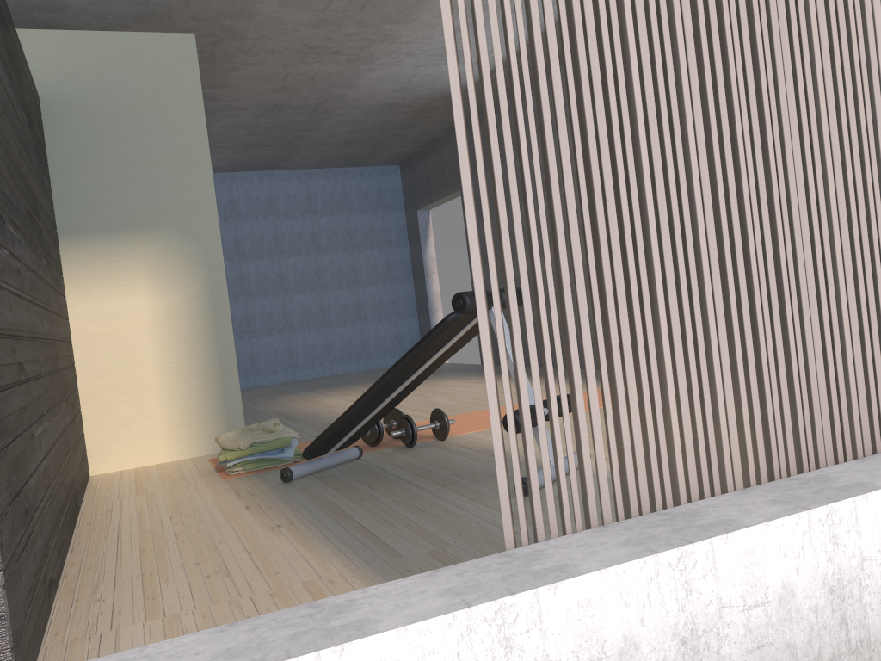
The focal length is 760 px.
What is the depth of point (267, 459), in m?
3.966
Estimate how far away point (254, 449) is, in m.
3.921
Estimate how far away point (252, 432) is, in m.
3.925
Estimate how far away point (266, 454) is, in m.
3.943
